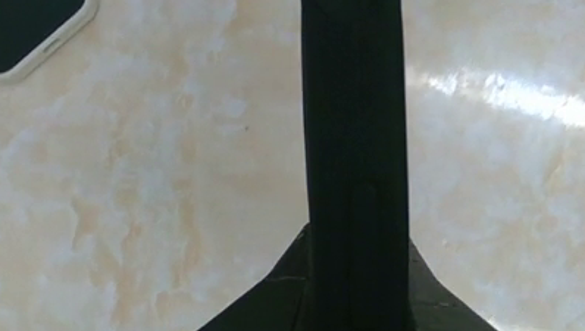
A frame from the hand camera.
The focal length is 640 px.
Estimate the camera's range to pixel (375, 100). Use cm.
7.3 cm.
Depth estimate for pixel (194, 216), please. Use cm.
35.1 cm.
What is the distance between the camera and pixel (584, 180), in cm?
33.5 cm.
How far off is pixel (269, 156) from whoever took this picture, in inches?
13.9 in.
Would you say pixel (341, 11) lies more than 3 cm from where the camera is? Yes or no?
Yes.
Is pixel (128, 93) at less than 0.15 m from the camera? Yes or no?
No.
